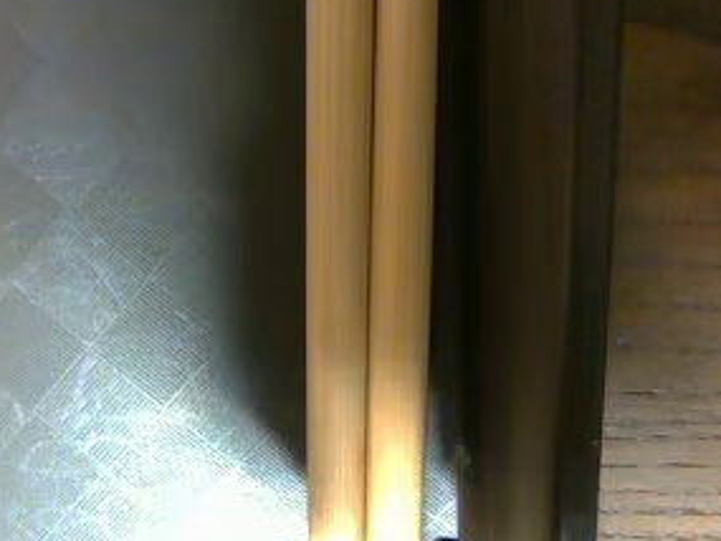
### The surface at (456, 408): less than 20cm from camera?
yep

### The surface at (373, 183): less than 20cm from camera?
yep

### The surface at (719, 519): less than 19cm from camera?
yep

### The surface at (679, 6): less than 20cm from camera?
yep

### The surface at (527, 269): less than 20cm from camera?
yep

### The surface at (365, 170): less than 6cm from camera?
nope

